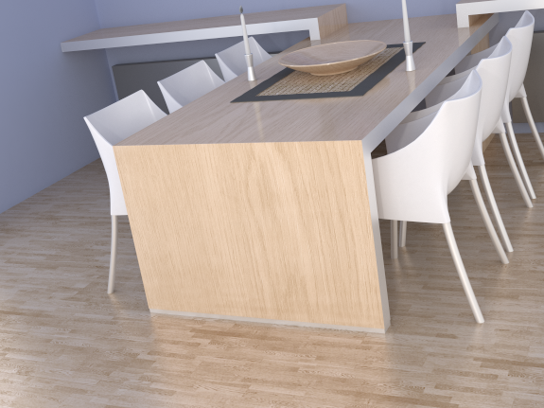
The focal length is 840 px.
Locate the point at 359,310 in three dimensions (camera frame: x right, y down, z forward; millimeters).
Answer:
(311, 376, 2993)

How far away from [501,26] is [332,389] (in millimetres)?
2778

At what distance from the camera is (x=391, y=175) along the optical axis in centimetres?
292

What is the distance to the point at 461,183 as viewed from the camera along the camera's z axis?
428 cm

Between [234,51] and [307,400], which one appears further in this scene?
[234,51]

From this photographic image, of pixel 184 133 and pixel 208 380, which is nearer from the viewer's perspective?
pixel 208 380

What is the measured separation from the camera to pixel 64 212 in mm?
4818

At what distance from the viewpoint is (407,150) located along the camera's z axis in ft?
9.40

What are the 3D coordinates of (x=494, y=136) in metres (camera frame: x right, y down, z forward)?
(1.29, -0.39, 4.91)

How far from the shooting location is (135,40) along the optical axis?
520 centimetres

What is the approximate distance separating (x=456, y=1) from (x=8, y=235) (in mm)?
2831

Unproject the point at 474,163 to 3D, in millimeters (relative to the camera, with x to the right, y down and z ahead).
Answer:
(813, -164, 3402)

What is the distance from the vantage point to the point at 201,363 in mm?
2984

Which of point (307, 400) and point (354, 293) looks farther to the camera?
point (354, 293)

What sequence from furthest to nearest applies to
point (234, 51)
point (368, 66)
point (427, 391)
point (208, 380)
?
point (234, 51) > point (368, 66) > point (208, 380) > point (427, 391)

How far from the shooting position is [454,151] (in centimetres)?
287

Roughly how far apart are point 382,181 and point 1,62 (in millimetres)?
2960

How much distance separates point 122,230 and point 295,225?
1.66 m

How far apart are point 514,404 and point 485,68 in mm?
1362

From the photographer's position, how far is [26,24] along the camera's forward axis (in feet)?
16.9

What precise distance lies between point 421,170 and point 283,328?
0.79 m

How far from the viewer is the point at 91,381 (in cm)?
298

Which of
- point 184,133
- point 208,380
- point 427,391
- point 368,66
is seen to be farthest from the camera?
point 368,66
